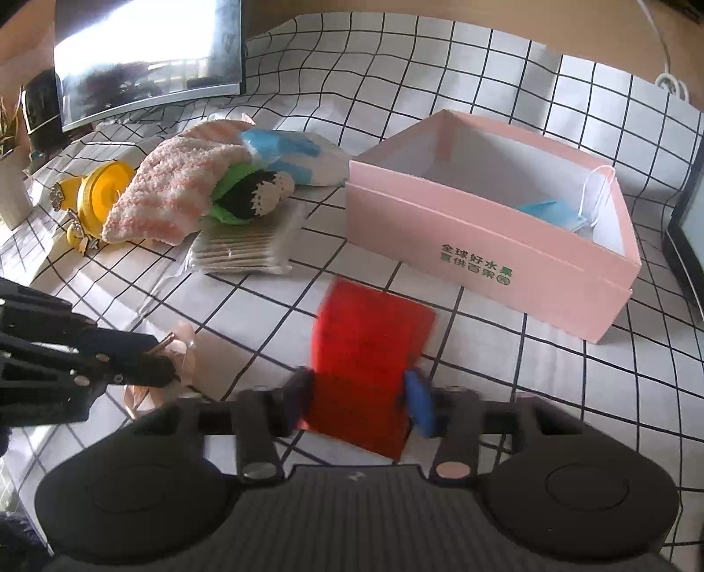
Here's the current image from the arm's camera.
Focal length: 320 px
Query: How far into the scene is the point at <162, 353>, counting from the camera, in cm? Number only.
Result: 16.4
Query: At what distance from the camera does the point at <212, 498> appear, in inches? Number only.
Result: 1.8
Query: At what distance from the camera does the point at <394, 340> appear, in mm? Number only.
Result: 158
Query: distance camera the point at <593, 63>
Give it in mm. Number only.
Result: 219
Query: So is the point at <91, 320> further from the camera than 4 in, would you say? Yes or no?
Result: Yes
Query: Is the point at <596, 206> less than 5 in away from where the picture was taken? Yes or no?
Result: No
